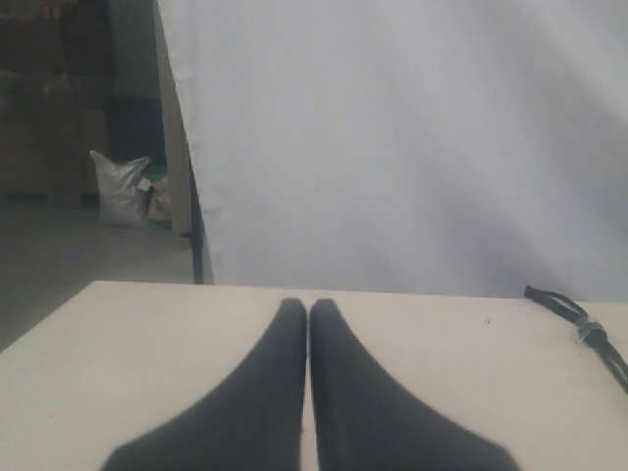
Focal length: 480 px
The surface at 22,149 or the surface at 160,420, which one's closer? surface at 160,420
The surface at 582,141 or the surface at 123,120, which one's closer? surface at 582,141
The surface at 28,59 or the surface at 199,301, which one's closer? surface at 199,301
Camera-to-surface at 573,393 range in inches? Digits only. 18.9
